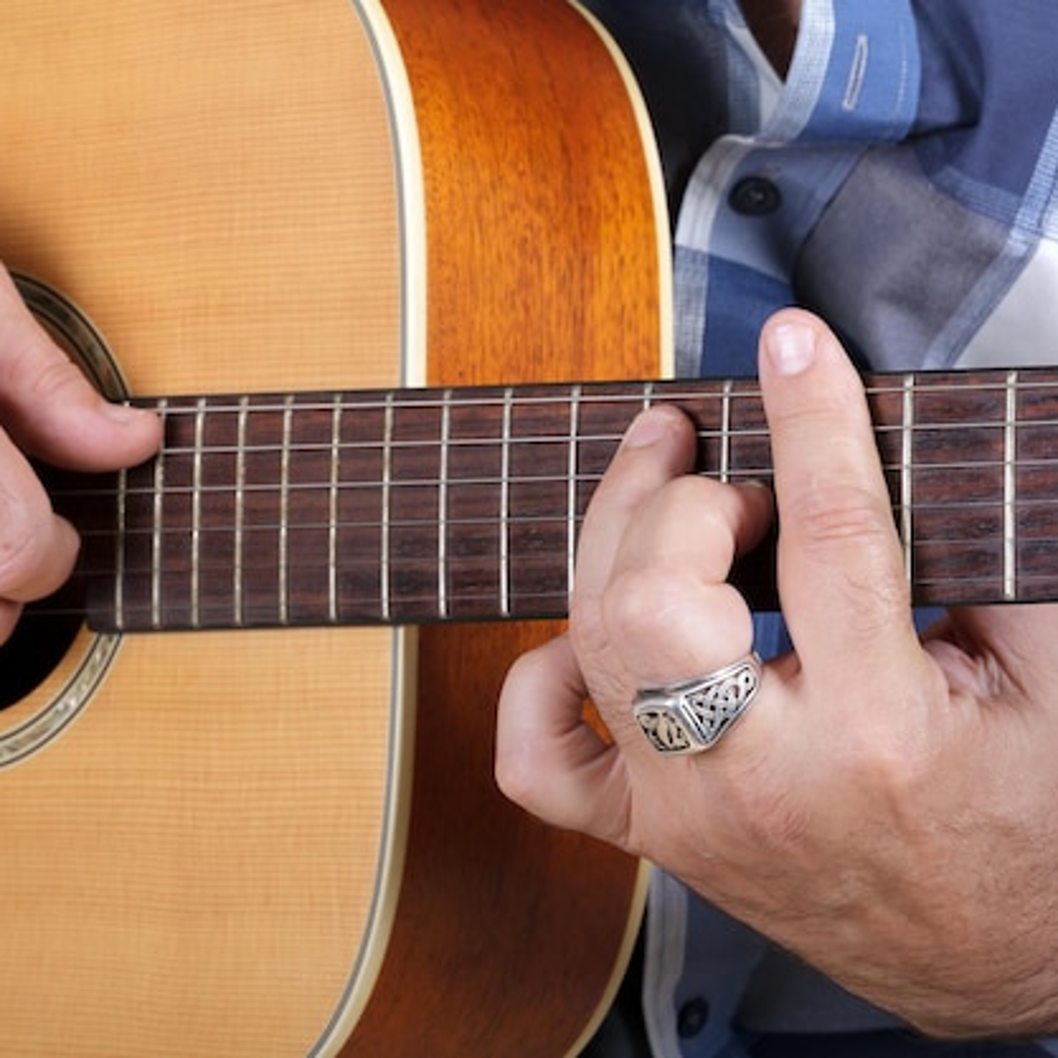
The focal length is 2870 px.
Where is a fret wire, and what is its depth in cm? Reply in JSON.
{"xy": [506, 511], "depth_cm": 69.5}
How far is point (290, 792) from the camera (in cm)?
74.1
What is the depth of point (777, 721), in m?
0.64
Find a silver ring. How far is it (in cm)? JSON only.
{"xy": [698, 706], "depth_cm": 64.3}
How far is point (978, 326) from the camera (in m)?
0.77
